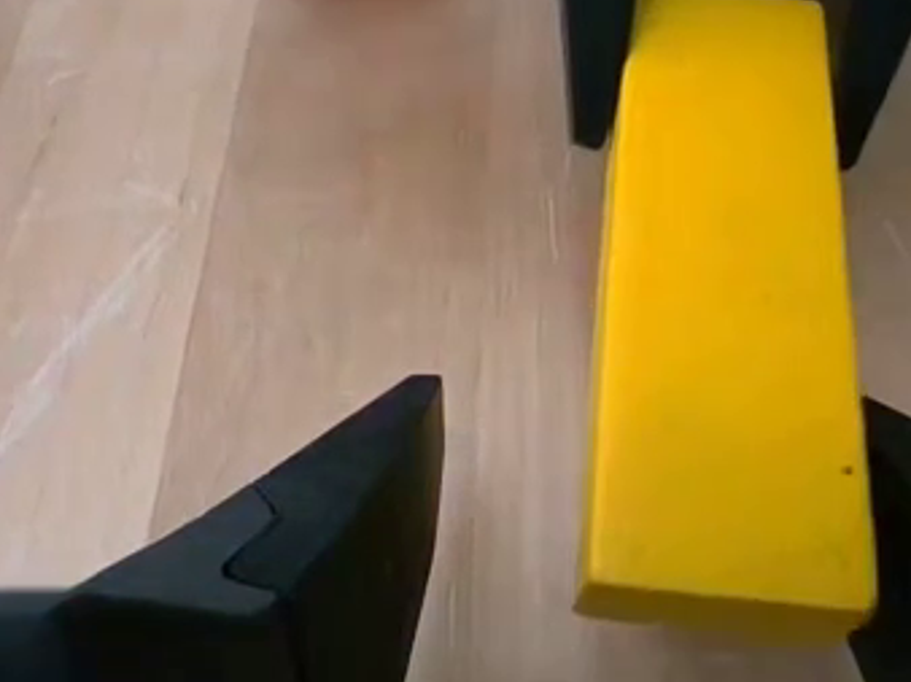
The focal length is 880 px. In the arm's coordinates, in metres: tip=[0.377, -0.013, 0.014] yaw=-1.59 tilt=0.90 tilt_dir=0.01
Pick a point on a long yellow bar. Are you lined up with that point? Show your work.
Long yellow bar: at (729, 543)
Going straight down, the gripper lands at: (615, 431)
Gap right in the picture ≈ 0.007 m
Gap up in the picture ≈ -0.022 m
Picture right, in the arm's axes = (cos(yaw), sin(yaw)) = (cos(-1.59), sin(-1.59)) = (-0.019, -1.000)
Picture up, in the arm's axes = (-sin(yaw), cos(yaw)) = (1.000, -0.019)
Move = gap right × picture right + gap up × picture up = 0.007 × (-0.019, -1.000) + (-0.022) × (1.000, -0.019) = (-0.022, -0.007) m
New position = tip + move = (0.377, -0.013) + (-0.022, -0.007) = (0.355, -0.020) m
Distance to move = √((-0.022)² + (-0.007)²) = 0.023 m
Lined up (within 0.02 m)? 0.023 ≥ 0.02, so no
